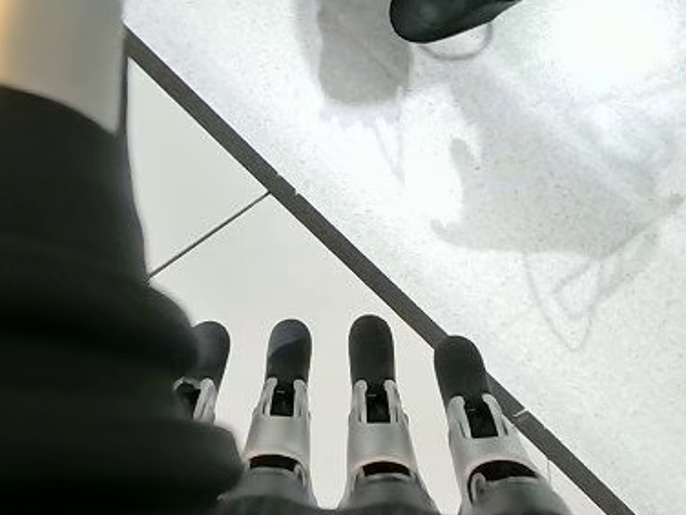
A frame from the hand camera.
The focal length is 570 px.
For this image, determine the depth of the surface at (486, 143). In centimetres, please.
60.3 cm
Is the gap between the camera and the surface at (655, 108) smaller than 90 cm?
yes
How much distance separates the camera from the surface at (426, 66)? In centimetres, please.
58.5 cm
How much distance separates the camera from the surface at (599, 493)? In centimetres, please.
72.6 cm
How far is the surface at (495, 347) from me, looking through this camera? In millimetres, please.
695 mm
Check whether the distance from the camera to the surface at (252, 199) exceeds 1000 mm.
no
